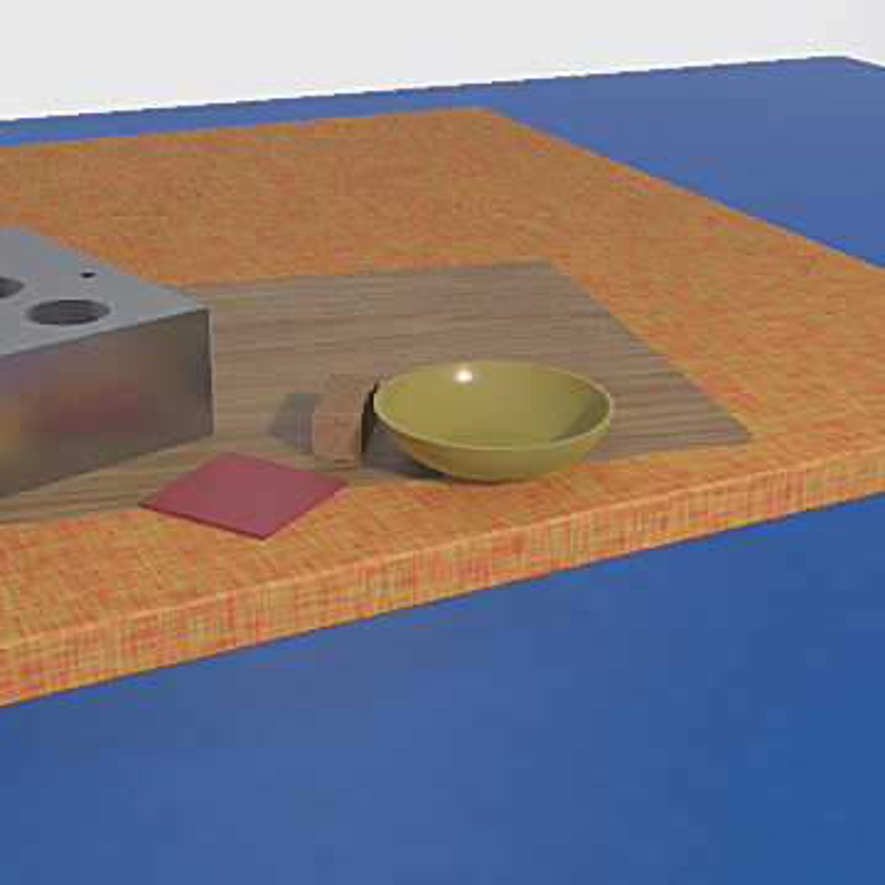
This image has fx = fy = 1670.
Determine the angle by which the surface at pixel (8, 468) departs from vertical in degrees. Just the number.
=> 0
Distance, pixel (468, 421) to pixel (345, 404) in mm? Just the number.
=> 72
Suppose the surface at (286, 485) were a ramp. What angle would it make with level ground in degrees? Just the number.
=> 0
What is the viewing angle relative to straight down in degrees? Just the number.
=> 67
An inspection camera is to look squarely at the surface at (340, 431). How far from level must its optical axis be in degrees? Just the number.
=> 0
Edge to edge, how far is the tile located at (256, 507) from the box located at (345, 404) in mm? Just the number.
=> 18
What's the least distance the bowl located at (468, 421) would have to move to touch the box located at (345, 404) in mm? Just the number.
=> 6
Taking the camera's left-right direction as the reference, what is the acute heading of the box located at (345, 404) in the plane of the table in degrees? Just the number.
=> 83
